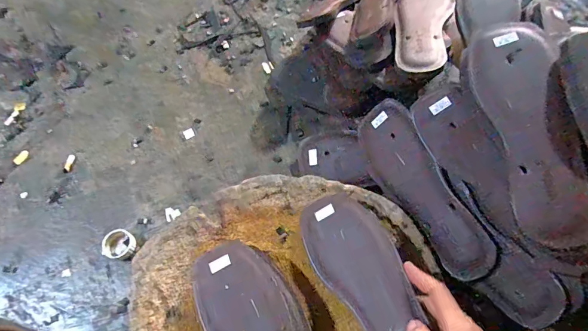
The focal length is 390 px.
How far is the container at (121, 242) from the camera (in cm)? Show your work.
Opposite edges: (101, 244), (137, 244)
True size ≈ 5.3 cm
Apparent size = 137 - 101 = 36 px
Depth = focal length · true size / apparent size = 390 · 5.3 / 36 = 57.4 cm
